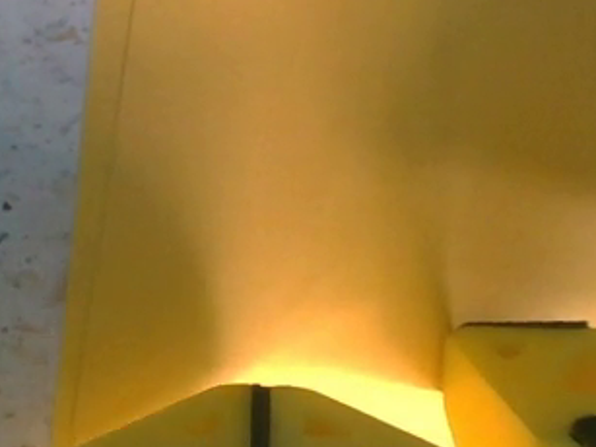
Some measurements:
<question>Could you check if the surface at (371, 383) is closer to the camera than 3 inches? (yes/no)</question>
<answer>No.</answer>
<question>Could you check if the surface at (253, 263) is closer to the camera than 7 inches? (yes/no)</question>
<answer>Yes.</answer>
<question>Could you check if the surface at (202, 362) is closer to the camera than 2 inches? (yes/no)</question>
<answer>No.</answer>
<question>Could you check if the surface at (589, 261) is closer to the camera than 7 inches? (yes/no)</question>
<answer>Yes.</answer>
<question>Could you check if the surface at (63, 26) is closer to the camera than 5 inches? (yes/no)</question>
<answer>Yes.</answer>
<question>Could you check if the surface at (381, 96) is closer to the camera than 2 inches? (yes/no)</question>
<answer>No.</answer>
